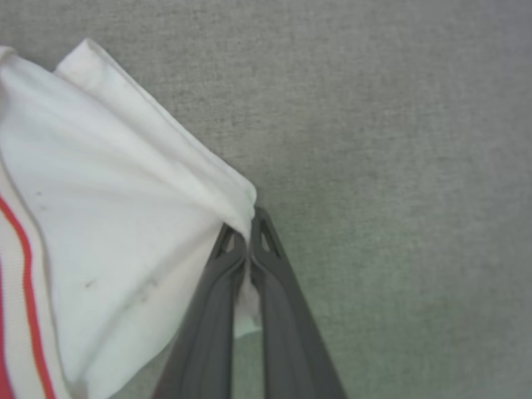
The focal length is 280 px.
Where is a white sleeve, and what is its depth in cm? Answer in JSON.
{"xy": [108, 184], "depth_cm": 10.7}
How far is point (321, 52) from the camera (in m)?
0.115
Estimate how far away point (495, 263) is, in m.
0.115
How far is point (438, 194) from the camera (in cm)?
11.5
